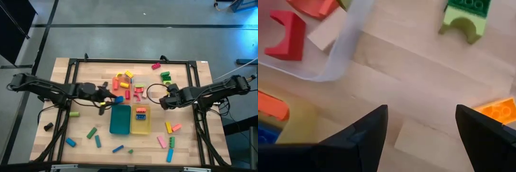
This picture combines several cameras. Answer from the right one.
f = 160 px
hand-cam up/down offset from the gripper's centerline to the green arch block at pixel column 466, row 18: Up by 7 centimetres.
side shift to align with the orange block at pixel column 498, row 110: Right by 11 centimetres.
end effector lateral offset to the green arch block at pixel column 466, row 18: Right by 7 centimetres.
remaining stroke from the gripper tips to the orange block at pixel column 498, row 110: 10 centimetres.
